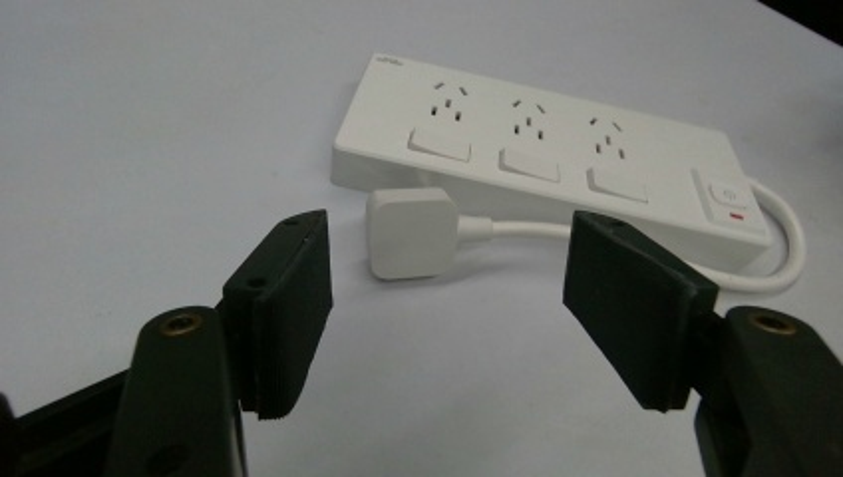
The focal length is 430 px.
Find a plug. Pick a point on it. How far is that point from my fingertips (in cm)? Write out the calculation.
Where the fingertips would meet: at (460, 246), depth: about 11.2 cm
Plug: at (416, 227), depth: about 17.1 cm
Ahead = object depth - fingertip depth = 17.1 - 11.2 = 5.9 cm
Right of the fingertips: about -1.2 cm
Down from the fingertips: about -0.6 cm
Distance = sqrt(ahead^2 + right^2 + down^2) = sqrt(5.9^2 + (-1.2)^2 + (-0.6)^2) = 6.1 cm
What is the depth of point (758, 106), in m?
0.328
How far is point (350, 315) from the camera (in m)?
0.175
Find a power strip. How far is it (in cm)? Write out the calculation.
Position in the image: (537, 154)
Edge pixels: (347, 116), (758, 207)
Size in pixels = sqrt((758 - 347)^2 + (207 - 116)^2) = 421 px
True size: about 21.0 cm
Depth = focal length * true size / size in pixels = 430 * 21.0 / 421 = 21.4 cm
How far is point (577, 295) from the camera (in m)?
0.104
